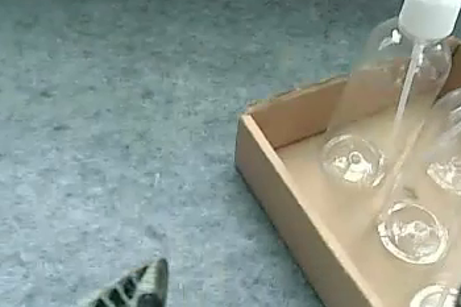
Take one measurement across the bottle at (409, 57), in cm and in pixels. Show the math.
Actual size: about 3.8 cm
Opposite edges: (369, 38), (446, 75)
Size in the image = sqrt((446 - 369)^2 + (75 - 38)^2) = 85 px
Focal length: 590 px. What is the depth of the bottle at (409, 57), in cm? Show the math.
Distance = focal length * actual size / size in the image = 590 * 3.8 / 85 = 26.4 cm
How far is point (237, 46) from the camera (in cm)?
39.4
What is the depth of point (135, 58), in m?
0.378
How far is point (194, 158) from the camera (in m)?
0.334
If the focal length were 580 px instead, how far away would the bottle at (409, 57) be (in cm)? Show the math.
Distance = focal length * actual size / size in the image = 580 * 3.8 / 85 = 25.9 cm
